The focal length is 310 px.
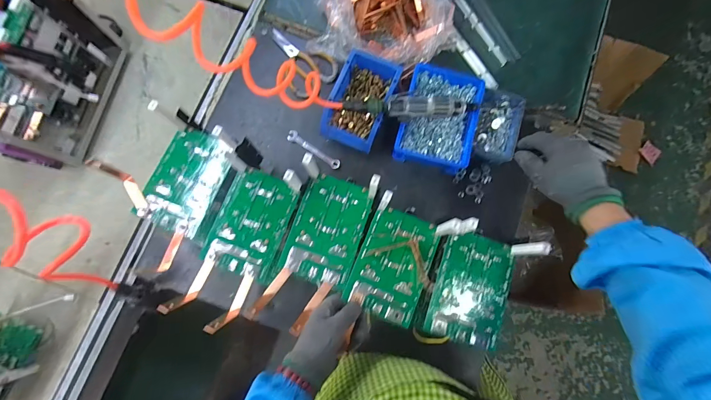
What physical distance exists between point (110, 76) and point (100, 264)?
1.330ft

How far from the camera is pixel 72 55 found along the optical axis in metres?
0.60

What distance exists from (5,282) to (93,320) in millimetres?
198

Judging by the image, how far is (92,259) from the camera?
2.056 feet

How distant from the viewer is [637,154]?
53.96 inches

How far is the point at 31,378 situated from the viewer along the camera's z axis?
1.933ft

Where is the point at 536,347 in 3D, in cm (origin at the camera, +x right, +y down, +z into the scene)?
(73.2, 59.7, 126.2)

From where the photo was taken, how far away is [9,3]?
508mm

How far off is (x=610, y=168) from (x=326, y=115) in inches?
55.54

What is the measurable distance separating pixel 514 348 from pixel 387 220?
1106mm

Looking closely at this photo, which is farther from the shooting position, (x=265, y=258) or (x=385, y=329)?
(x=385, y=329)

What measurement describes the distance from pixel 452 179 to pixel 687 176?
143.8cm

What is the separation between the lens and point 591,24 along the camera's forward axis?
0.72 meters

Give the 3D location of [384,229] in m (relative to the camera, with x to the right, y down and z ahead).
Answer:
(0.048, 0.048, 0.505)

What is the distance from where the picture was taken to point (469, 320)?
47.6 centimetres

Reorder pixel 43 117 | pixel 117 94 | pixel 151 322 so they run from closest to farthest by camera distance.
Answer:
pixel 43 117, pixel 117 94, pixel 151 322

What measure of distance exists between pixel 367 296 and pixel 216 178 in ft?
1.03

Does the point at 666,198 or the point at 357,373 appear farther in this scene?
the point at 666,198

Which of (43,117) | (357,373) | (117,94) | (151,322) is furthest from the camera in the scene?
(151,322)

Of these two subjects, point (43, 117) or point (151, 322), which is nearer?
point (43, 117)

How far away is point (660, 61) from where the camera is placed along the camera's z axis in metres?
1.27

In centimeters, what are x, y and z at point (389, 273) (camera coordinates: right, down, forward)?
(5.3, 11.7, 49.4)

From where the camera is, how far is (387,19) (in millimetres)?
702
